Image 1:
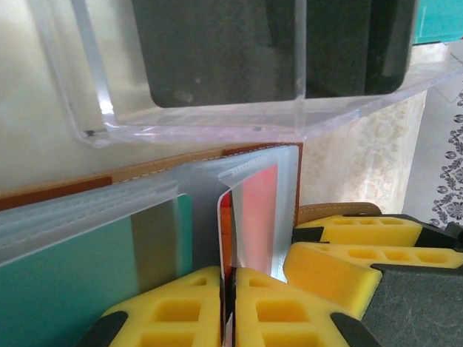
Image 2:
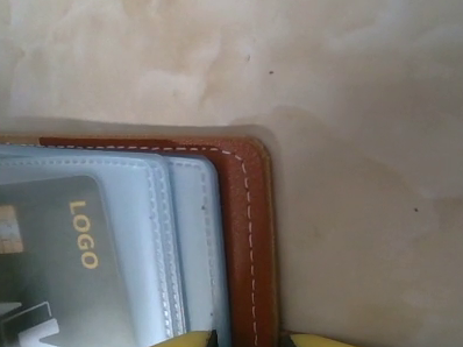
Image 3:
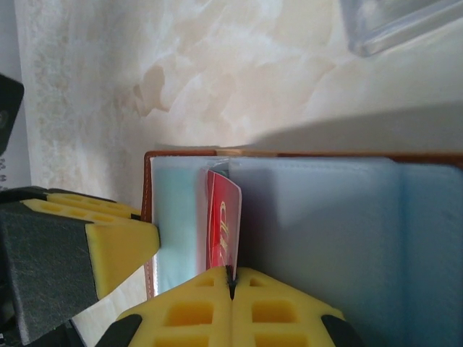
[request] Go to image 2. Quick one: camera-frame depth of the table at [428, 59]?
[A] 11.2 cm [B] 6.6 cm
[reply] [B]
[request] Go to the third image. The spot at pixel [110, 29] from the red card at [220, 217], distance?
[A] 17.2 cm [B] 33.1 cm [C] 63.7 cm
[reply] [A]
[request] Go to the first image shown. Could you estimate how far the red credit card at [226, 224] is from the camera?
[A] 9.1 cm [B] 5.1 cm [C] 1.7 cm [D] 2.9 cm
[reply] [A]
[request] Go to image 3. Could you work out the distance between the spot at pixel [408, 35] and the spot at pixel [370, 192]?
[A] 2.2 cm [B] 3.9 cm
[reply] [B]
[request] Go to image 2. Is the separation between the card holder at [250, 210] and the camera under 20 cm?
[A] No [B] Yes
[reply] [B]
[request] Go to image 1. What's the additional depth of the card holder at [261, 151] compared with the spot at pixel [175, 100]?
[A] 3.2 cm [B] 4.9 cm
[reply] [B]
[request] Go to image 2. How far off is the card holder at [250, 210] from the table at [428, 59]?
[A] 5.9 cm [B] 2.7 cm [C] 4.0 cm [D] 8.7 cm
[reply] [C]
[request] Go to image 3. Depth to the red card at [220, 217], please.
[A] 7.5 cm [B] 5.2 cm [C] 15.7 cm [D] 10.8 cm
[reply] [D]
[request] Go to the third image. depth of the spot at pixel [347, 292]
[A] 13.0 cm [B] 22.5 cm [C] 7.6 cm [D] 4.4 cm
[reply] [C]
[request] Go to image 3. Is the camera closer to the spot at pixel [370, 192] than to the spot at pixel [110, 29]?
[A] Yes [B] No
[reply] [A]
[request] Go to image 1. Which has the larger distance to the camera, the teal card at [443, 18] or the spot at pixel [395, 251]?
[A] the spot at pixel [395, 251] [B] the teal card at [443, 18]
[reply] [A]
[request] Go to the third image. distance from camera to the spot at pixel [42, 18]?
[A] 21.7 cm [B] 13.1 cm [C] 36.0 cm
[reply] [C]
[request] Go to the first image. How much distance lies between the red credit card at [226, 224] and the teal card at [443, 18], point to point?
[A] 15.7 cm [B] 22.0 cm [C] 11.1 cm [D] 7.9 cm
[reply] [D]
